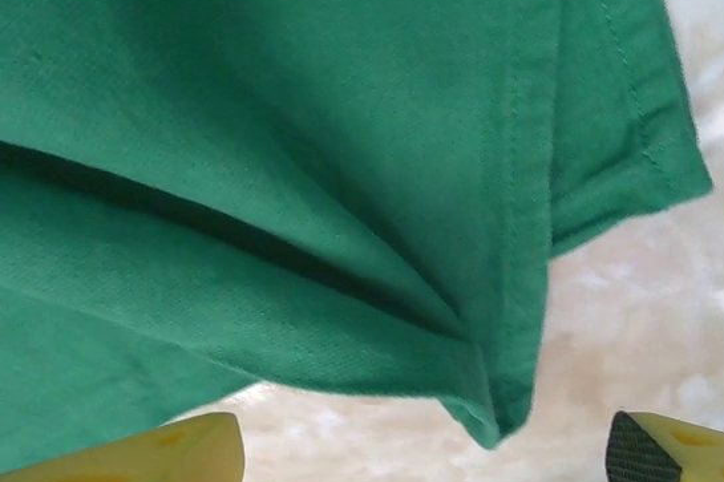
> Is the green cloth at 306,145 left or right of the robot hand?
Left, as far as I can tell.
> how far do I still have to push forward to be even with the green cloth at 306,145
Around 9.2 cm forward.
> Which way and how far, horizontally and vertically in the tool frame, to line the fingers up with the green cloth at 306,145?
Move the gripper 3.8 cm left and 2.8 cm up.
